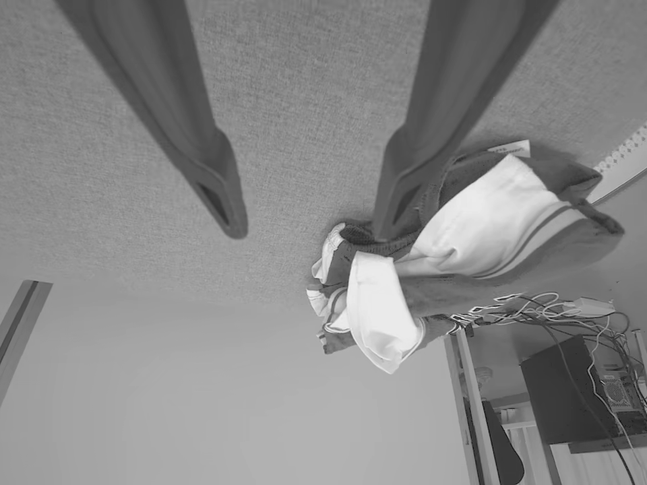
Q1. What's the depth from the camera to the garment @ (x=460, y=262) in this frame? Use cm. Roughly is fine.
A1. Around 24 cm

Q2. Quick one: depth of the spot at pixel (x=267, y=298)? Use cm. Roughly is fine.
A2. Around 43 cm

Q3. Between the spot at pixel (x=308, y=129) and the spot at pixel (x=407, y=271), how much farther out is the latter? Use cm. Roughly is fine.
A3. Around 5 cm

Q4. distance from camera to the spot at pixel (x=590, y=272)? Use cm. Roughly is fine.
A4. Around 119 cm

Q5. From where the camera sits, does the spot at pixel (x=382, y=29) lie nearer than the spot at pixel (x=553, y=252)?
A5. Yep

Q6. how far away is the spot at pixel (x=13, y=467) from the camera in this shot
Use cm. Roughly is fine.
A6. Around 47 cm

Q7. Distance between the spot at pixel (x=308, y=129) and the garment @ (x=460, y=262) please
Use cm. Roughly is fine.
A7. Around 14 cm

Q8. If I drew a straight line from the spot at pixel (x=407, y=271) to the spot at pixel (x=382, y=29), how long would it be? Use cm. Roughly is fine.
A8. Around 17 cm

